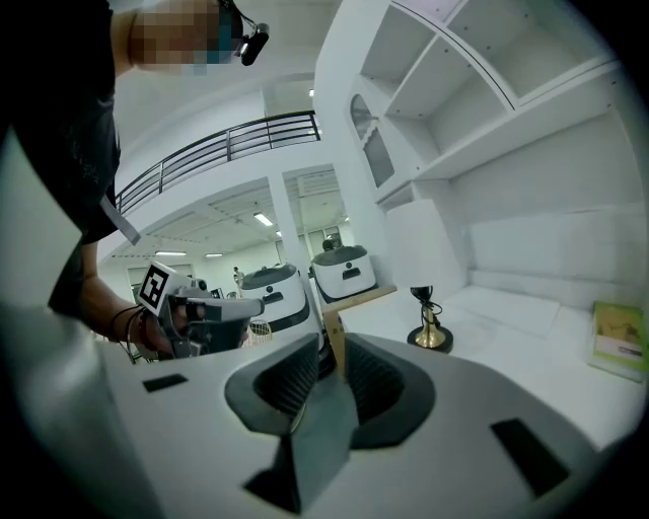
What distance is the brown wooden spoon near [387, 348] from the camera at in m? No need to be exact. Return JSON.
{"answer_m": null}
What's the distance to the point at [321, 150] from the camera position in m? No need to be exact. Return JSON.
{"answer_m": 2.1}
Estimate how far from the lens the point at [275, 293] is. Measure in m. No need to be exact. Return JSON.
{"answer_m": 1.2}
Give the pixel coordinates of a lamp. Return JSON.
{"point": [431, 329]}
